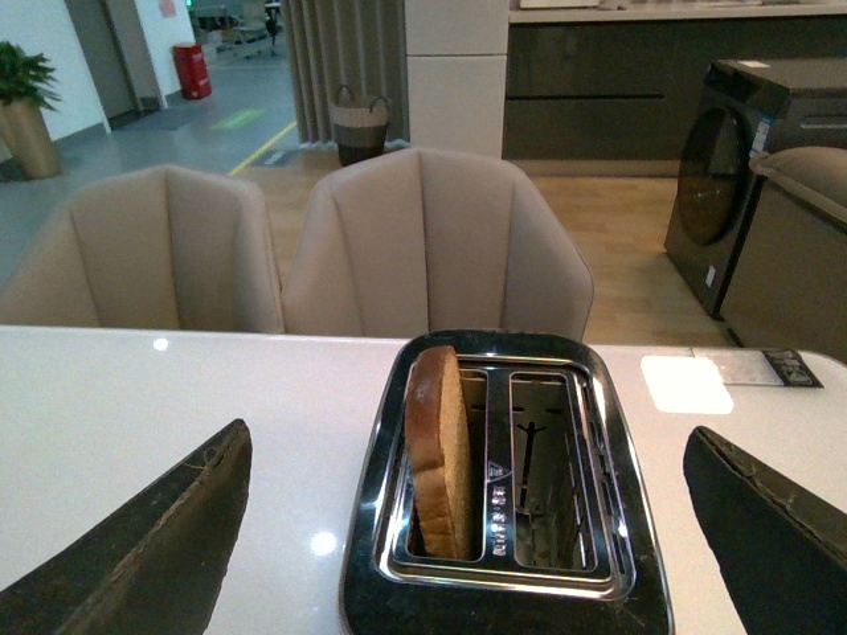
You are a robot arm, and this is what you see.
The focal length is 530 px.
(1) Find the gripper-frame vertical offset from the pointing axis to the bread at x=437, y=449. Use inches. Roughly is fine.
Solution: down by 5 inches
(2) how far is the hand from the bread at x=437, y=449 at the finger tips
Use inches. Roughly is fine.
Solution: 7 inches
